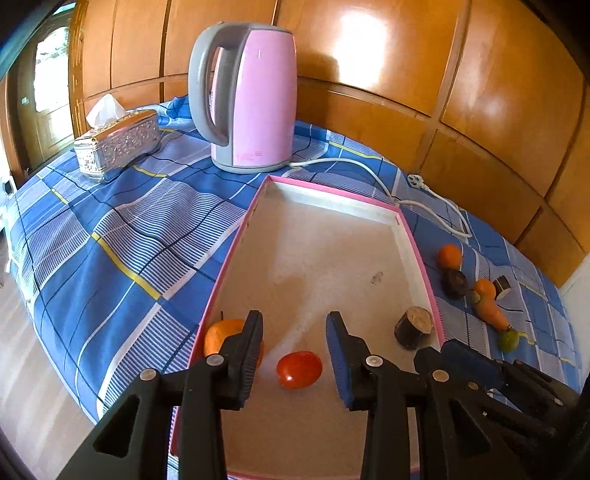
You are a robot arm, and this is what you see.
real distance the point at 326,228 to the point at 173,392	233 millimeters
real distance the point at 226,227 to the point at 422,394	231 millimeters
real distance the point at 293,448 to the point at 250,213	208 millimeters
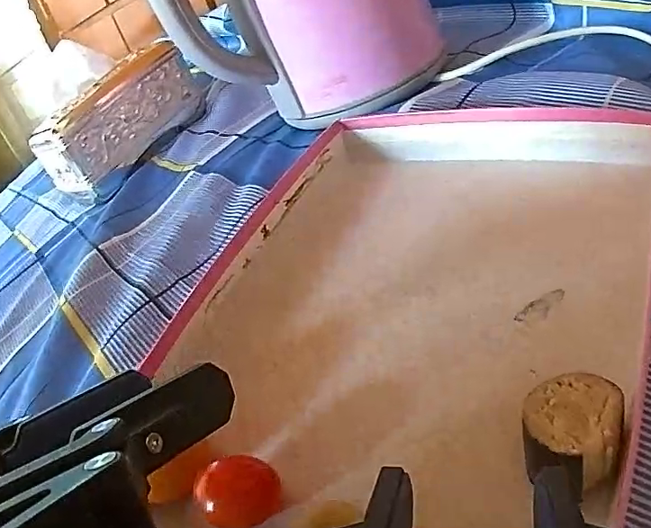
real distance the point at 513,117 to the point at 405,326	129 millimeters
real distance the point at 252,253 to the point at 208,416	139 millimeters
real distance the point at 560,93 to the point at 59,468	305 millimeters
